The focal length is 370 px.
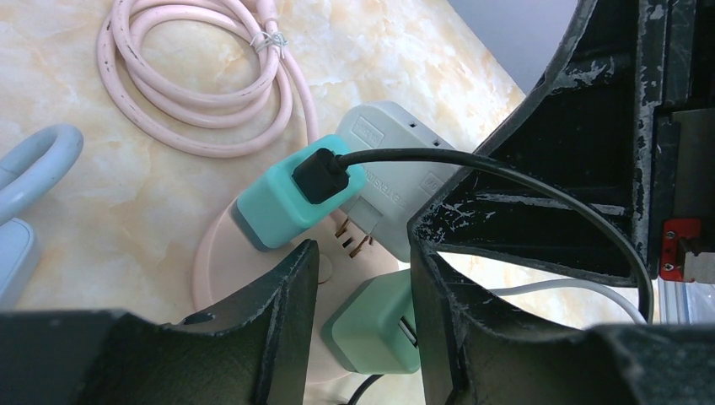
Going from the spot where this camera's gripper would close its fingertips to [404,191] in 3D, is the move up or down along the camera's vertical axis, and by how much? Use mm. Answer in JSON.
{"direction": "up", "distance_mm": 24}

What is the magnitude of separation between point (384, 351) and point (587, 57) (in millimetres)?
119

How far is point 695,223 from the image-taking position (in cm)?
9.5

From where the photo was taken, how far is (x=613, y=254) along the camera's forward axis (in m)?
0.111

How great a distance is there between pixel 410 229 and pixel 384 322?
0.039 meters

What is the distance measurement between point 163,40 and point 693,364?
24.1 centimetres

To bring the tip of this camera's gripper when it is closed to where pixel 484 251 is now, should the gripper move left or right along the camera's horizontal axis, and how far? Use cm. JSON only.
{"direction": "right", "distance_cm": 4.6}

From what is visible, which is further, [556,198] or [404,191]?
[404,191]

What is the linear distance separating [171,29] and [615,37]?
0.213m

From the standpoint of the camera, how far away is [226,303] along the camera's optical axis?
0.085 meters

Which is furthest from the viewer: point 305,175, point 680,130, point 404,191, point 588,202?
point 404,191

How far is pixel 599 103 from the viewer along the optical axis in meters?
0.102

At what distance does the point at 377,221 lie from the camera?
164mm

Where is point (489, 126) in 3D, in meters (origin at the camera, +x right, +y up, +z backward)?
(0.125, 0.075, -0.362)

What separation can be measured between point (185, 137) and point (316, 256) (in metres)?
0.104

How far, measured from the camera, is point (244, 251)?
170mm

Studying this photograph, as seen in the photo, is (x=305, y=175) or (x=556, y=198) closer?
(x=556, y=198)

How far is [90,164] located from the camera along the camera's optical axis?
0.528ft

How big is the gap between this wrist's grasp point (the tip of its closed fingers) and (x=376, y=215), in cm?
2.0

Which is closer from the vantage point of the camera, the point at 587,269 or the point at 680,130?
the point at 680,130

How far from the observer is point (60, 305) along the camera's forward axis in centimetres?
14.0

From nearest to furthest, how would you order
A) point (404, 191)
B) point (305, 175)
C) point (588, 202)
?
point (588, 202), point (305, 175), point (404, 191)

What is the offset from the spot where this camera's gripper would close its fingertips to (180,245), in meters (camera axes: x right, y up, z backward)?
(-0.087, -0.001, -0.022)

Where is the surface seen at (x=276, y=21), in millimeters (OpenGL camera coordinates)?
(-60, 124, -249)

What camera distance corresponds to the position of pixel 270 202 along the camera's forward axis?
5.46 inches

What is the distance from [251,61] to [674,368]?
242 mm

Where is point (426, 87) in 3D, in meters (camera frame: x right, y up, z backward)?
(0.056, 0.102, -0.323)
